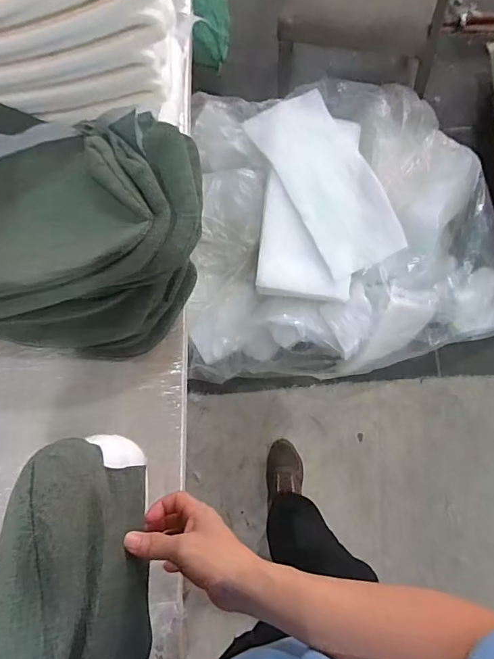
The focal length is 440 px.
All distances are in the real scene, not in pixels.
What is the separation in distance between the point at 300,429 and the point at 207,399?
31.5 centimetres

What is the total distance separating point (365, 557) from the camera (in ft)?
3.978

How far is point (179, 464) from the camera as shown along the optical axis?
64.7 cm

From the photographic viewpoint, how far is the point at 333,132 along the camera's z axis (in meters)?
1.296

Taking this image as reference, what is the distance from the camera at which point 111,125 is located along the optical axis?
655 millimetres

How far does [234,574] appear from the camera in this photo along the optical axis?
411mm

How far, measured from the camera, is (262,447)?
53.68 inches

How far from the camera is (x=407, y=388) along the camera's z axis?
4.573 feet

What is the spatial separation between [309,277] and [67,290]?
0.771 metres

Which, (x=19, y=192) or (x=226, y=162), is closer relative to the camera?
(x=19, y=192)

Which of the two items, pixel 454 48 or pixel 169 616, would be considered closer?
pixel 169 616

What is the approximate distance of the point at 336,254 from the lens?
4.118 feet

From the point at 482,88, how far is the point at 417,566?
187.5 centimetres

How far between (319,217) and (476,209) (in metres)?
0.565

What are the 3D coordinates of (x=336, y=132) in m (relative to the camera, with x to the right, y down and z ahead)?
(0.263, -0.556, 1.304)

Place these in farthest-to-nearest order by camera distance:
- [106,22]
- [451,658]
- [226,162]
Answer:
[226,162] → [106,22] → [451,658]

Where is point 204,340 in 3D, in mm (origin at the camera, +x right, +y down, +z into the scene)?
(-127, 42, 1388)

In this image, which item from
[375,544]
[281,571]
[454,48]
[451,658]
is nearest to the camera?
[451,658]

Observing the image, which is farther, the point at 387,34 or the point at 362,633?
the point at 387,34

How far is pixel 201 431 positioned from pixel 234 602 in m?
0.995

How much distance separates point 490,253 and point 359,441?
28.78 inches

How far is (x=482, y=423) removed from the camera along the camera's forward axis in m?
1.333

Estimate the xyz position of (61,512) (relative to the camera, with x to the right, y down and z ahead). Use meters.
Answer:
(-0.133, 0.134, 0.317)
